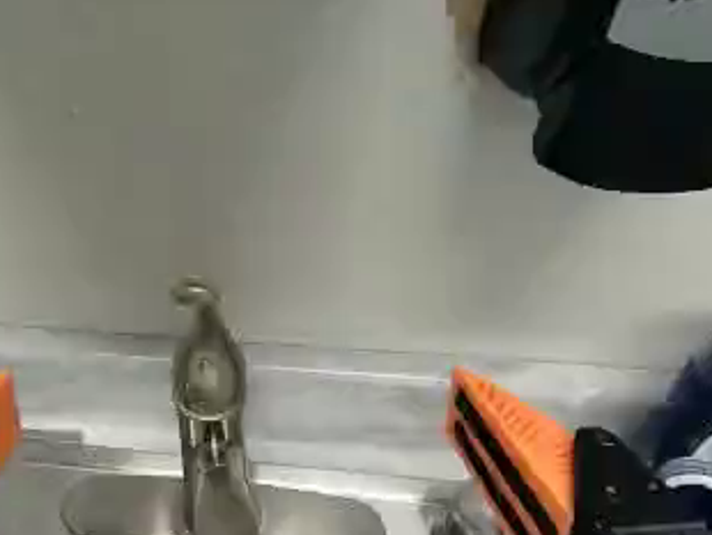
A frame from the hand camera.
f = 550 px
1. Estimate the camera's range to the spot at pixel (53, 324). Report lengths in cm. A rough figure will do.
Roughly 45 cm.
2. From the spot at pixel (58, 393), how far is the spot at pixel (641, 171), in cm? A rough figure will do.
Around 46 cm, point to point.
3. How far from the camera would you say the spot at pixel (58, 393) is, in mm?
461 mm from the camera.
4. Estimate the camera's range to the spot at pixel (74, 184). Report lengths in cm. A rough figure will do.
Somewhere near 36 cm.
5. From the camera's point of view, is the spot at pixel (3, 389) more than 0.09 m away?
Yes
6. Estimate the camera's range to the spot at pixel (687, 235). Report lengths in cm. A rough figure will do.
I'd say 43 cm.
